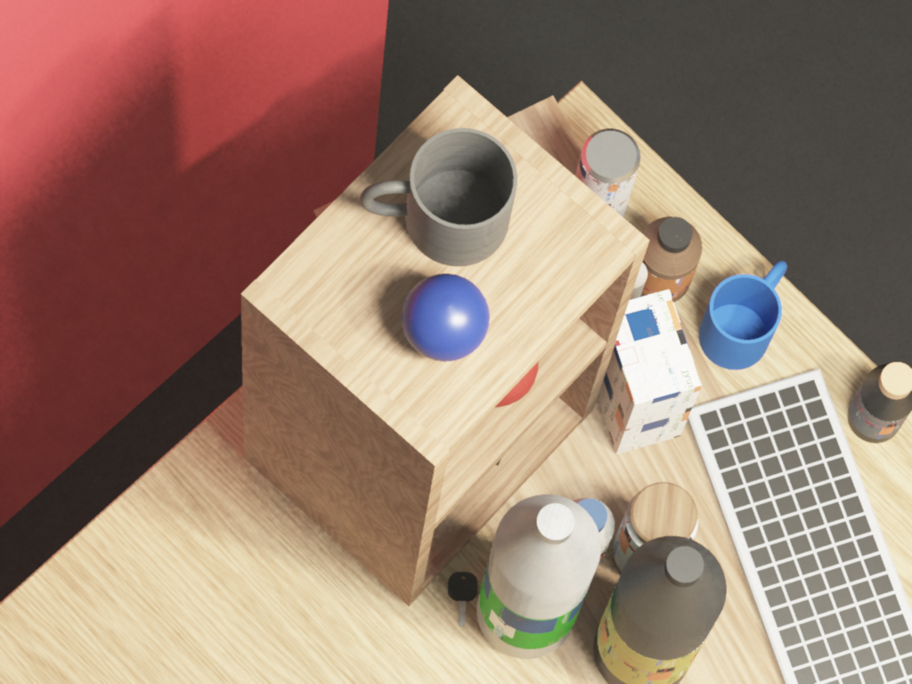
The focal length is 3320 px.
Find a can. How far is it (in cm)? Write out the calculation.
Pixel: (610, 166)
Edges: (579, 160), (635, 177)
Size in pixels = √((635 − 579)² + (177 − 160)²) = 59 px
Real size ≈ 5.2 cm
Depth = focal length × real size / size in pixels = 3320 × 5.2 / 59 = 292.6 cm
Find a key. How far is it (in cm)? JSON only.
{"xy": [462, 591], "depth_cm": 294.7}
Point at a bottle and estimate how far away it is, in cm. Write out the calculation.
Pixel: (660, 613)
Edges: (613, 592), (705, 639)
Size in pixels = √((705 − 613)² + (639 − 592)²) = 103 px
Real size ≈ 8.5 cm
Depth = focal length × real size / size in pixels = 3320 × 8.5 / 103 = 274.0 cm
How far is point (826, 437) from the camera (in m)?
2.999
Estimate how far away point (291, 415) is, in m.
2.718
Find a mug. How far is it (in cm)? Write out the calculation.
Pixel: (453, 197)
Edges: (413, 242), (493, 137)
Size in pixels = √((493 − 413)² + (242 − 137)²) = 132 px
Real size ≈ 10.5 cm
Depth = focal length × real size / size in pixels = 3320 × 10.5 / 132 = 264.1 cm
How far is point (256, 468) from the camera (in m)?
2.972
